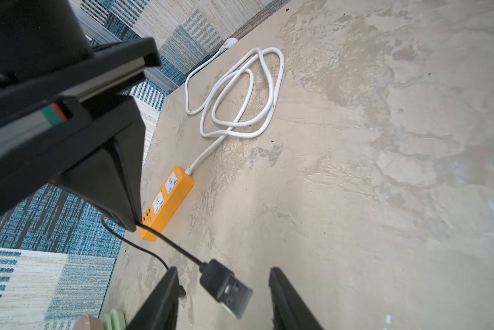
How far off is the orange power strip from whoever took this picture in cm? 37.5 centimeters.
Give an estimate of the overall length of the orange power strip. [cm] 12.6 centimeters.
